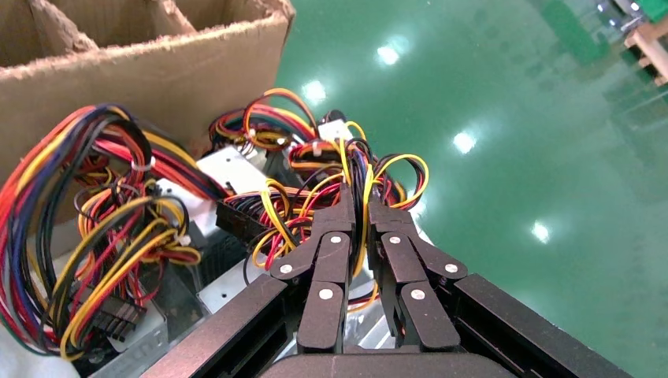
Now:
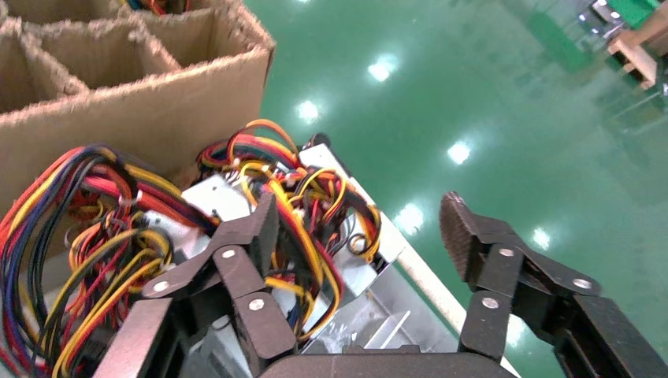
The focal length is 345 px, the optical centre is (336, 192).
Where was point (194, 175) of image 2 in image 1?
[204, 146]
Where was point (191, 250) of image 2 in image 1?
[204, 223]
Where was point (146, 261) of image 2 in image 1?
[158, 231]
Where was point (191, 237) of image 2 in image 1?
[203, 209]
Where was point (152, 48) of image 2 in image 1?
[165, 8]
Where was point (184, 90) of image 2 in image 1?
[199, 54]
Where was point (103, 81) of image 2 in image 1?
[113, 40]
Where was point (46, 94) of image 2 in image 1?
[52, 50]
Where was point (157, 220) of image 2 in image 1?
[169, 190]
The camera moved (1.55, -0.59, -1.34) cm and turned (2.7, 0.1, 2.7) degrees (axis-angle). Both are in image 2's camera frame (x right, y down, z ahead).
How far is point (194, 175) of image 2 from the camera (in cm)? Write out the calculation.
Match in image 1: (204, 146)
Lens distortion: small
Without the rotation = (204, 146) rotated by (-2.7, -0.1, -2.7) degrees = (202, 169)
Shift in x = 202 - 194 = 8 px, too small to triangulate
Depth by eye ≈ 41.1 cm
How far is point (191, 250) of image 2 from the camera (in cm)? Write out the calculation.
Match in image 1: (204, 223)
Lens distortion: small
Without the rotation = (204, 223) rotated by (-2.7, -0.1, -2.7) degrees = (205, 246)
Shift in x = 205 - 191 = 14 px
Pixels from centre = 205 - 336 = -131 px
Depth = (focal length * move right - pixels from centre * move ahead) / shift = (345 * 1.55 - (-131) * (-1.34)) / 14 = (534.75 - 175.54) / 14 = 359.21 / 14 = 25.7 cm
